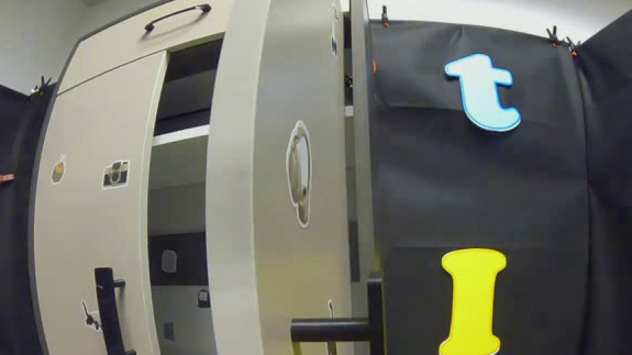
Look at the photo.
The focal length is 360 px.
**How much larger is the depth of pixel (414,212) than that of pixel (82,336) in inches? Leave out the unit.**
16.1

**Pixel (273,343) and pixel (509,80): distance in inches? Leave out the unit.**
38.1

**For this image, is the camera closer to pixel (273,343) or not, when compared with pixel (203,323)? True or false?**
true

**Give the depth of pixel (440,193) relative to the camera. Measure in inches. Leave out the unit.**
30.4

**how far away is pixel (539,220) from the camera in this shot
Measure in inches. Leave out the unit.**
28.5

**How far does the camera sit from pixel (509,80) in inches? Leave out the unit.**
32.4

